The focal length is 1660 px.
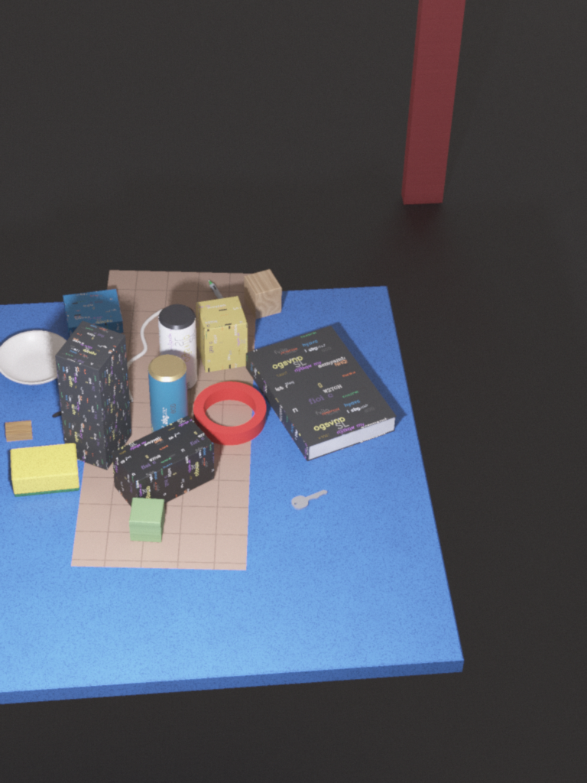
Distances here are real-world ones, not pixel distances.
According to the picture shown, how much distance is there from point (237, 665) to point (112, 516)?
300 millimetres

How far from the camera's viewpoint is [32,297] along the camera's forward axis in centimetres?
384.1

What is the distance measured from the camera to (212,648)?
2.12m

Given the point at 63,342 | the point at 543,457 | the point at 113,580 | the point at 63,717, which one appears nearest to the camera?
the point at 113,580

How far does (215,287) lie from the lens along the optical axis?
8.500 feet

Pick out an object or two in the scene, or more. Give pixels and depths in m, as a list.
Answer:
- block [18,430]: 2.361 m

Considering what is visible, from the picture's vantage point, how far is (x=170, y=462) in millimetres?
2246

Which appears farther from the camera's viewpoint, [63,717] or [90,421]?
[63,717]

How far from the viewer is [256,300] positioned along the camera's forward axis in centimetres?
252.6

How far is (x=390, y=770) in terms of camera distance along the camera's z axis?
299.0cm

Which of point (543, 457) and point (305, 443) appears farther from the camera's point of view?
point (543, 457)

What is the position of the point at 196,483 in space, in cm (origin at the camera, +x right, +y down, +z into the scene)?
(-13.5, 12.8, 230.7)

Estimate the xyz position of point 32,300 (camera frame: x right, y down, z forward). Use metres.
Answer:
(-0.604, -0.211, 3.834)

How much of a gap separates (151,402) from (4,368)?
265 mm

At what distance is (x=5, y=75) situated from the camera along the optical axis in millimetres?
4448

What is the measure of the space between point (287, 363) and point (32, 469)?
0.41m

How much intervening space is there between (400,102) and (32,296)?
118.8 cm

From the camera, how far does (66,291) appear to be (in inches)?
151.85
